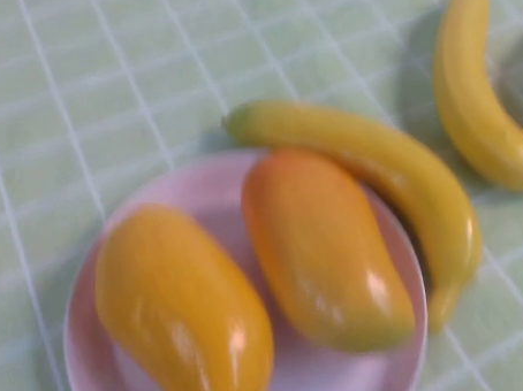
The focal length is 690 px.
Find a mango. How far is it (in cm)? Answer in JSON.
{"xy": [333, 280], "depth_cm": 32.9}
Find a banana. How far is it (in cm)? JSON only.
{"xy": [385, 158], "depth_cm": 39.9}
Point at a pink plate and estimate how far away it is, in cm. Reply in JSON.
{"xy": [310, 372], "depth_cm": 35.7}
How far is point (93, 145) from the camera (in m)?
0.445
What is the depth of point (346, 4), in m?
0.534
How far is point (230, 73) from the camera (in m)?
0.487
